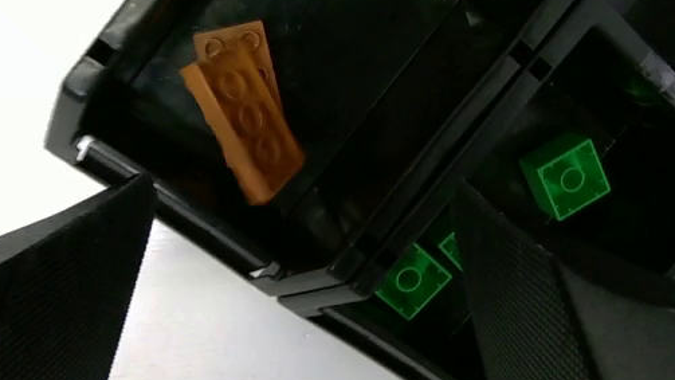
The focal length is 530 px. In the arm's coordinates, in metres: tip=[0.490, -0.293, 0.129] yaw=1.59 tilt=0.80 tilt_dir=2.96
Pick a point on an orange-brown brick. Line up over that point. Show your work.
Orange-brown brick: at (265, 156)
Going straight down, the gripper lands at: (273, 143)
Error right in the image ≈ -0.004 m
Error up in the image ≈ -0.005 m
Image right, in the arm's axes = (cos(yaw), sin(yaw)) = (cos(1.59), sin(1.59)) = (-0.019, 1.000)
Image up, in the arm's axes = (-sin(yaw), cos(yaw)) = (-1.000, -0.019)
Move = error right * image right + error up * image up = -0.004 * (-0.019, 1.000) + (-0.005) * (-1.000, -0.019) = (0.005, -0.004) m
Goal = tip + move = (0.490, -0.293) + (0.005, -0.004) = (0.495, -0.297) m
Distance to move = sqrt(0.005^2 + (-0.004)^2) = 0.006 m
Lined up to begin with (within 0.02 m)? 0.006 < 0.02, so yes
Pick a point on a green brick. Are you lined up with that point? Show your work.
Green brick: at (566, 179)
Going straight down, the gripper lands at: (273, 143)
Error right in the image ≈ 0.147 m
Error up in the image ≈ -0.021 m
Image right, in the arm's axes = (cos(yaw), sin(yaw)) = (cos(1.59), sin(1.59)) = (-0.019, 1.000)
Image up, in the arm's axes = (-sin(yaw), cos(yaw)) = (-1.000, -0.019)
Move = error right * image right + error up * image up = 0.147 * (-0.019, 1.000) + (-0.021) * (-1.000, -0.019) = (0.018, 0.147) m
Goal = tip + move = (0.490, -0.293) + (0.018, 0.147) = (0.508, -0.146) m
Distance to move = sqrt(0.018^2 + 0.147^2) = 0.148 m
Lined up (within 0.02 m)? 0.148 >= 0.02, so no
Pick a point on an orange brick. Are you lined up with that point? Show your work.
Orange brick: at (211, 42)
Going straight down, the gripper lands at: (273, 143)
Error right in the image ≈ -0.026 m
Error up in the image ≈ 0.045 m
Image right, in the arm's axes = (cos(yaw), sin(yaw)) = (cos(1.59), sin(1.59)) = (-0.019, 1.000)
Image up, in the arm's axes = (-sin(yaw), cos(yaw)) = (-1.000, -0.019)
Move = error right * image right + error up * image up = -0.026 * (-0.019, 1.000) + 0.045 * (-1.000, -0.019) = (-0.045, -0.027) m
Goal = tip + move = (0.490, -0.293) + (-0.045, -0.027) = (0.445, -0.320) m
Distance to move = sqrt((-0.045)^2 + (-0.027)^2) = 0.052 m
Lined up (within 0.02 m)? 0.052 >= 0.02, so no
